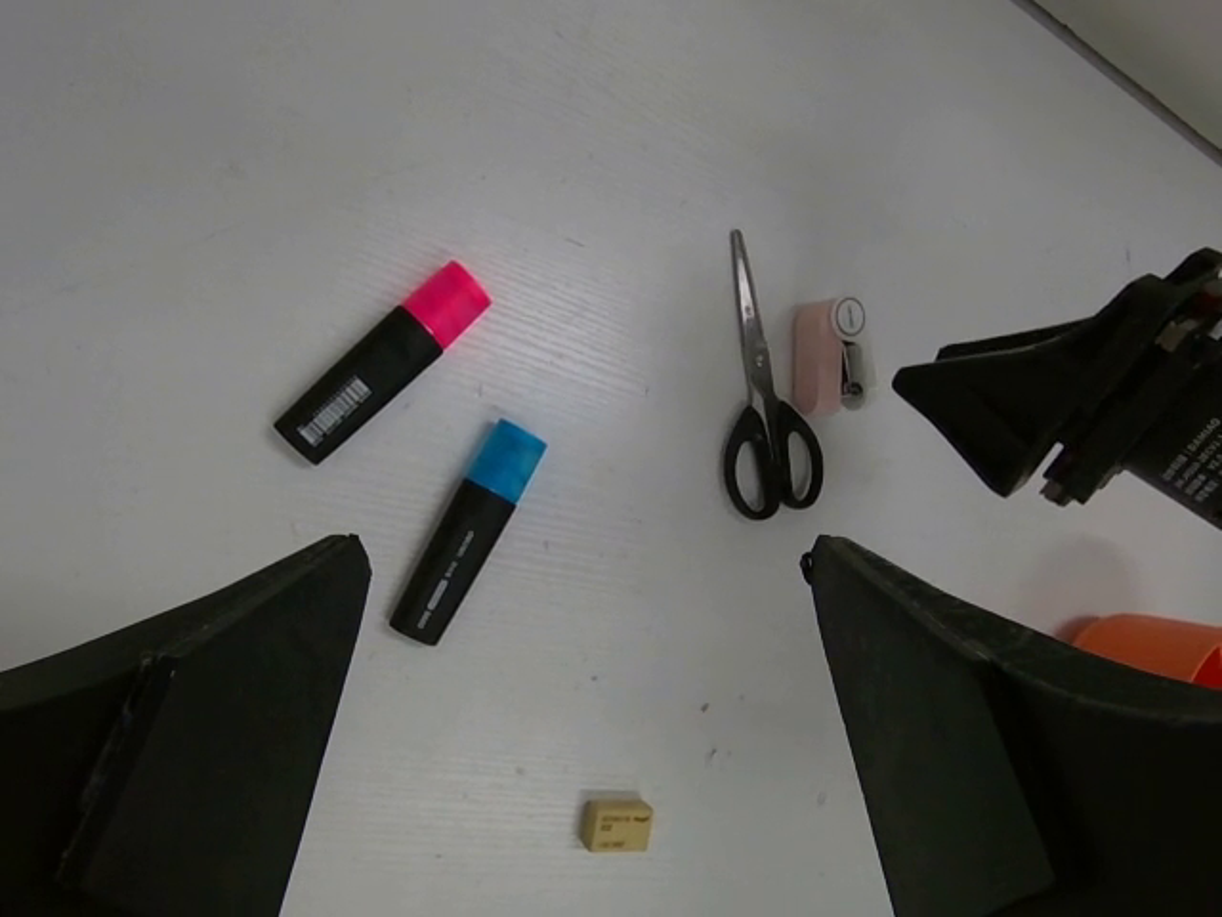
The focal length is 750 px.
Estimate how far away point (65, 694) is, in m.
0.072
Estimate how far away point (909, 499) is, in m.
0.468
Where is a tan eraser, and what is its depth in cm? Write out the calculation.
Pixel: (617, 826)
Endpoints: (581, 825), (650, 825)
Size in pixels = 650 - 581 = 69 px
Real size ≈ 3.5 cm
Distance from the camera = focal length · real size / size in pixels = 750 · 3.5 / 69 = 38.0 cm
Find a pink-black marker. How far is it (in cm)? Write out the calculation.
Pixel: (409, 339)
Endpoints: (292, 444), (474, 281)
Size in pixels = √((474 - 292)² + (444 - 281)²) = 244 px
Real size ≈ 10.3 cm
Distance from the camera = focal length · real size / size in pixels = 750 · 10.3 / 244 = 31.7 cm
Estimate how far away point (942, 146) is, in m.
0.473
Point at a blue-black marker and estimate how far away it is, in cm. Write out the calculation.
Pixel: (499, 476)
Endpoints: (412, 637), (522, 431)
Size in pixels = √((522 - 412)² + (637 - 431)²) = 234 px
Real size ≈ 10.2 cm
Distance from the camera = focal length · real size / size in pixels = 750 · 10.2 / 234 = 32.7 cm
